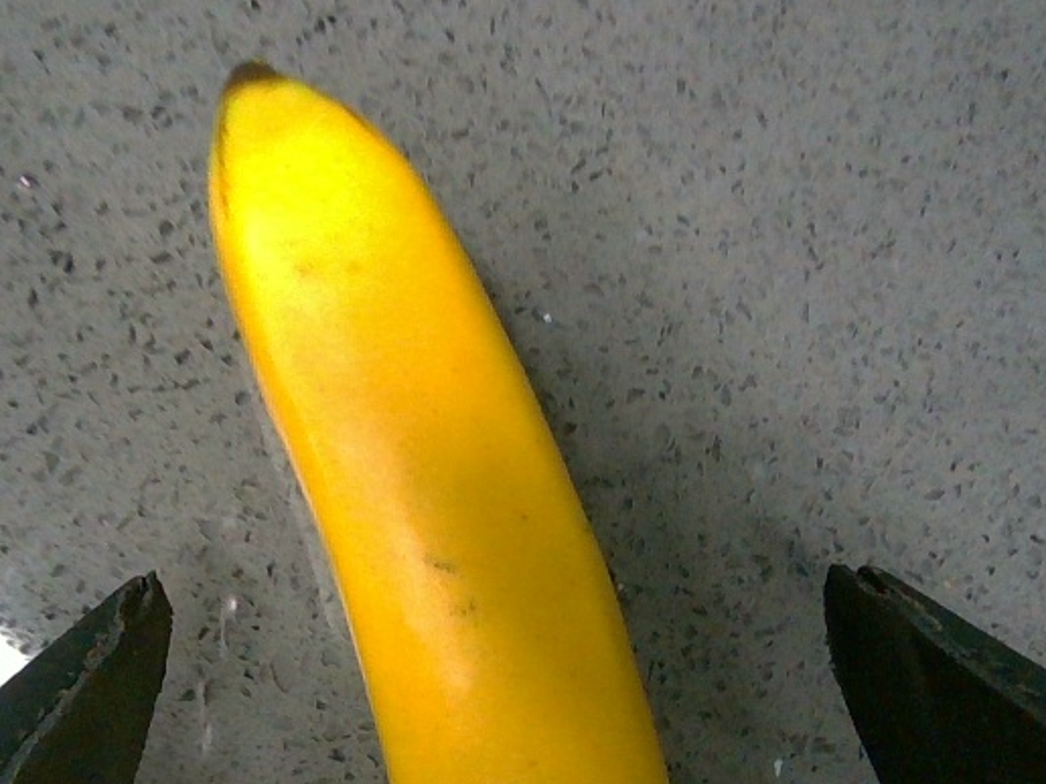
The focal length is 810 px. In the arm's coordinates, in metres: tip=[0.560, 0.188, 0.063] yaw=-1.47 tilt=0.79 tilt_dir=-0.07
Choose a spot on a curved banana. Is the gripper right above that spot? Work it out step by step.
Curved banana: pixel (507, 693)
Spot straight below the gripper: (469, 595)
Gap right in the picture ≈ 0.003 m
Gap up in the picture ≈ -0.010 m
Picture right, in the arm's axes = (cos(yaw), sin(yaw)) = (cos(-1.47), sin(-1.47)) = (0.101, -0.995)
Picture up, in the arm's axes = (-sin(yaw), cos(yaw)) = (0.995, 0.101)
Move = gap right × picture right + gap up × picture up = 0.003 × (0.101, -0.995) + (-0.010) × (0.995, 0.101) = (-0.010, -0.004) m
New position = tip + move = (0.560, 0.188) + (-0.010, -0.004) = (0.550, 0.184) m
Distance to move = √((-0.010)² + (-0.004)²) = 0.011 m
Lined up (within 0.02 m)? 0.011 < 0.02, so yes
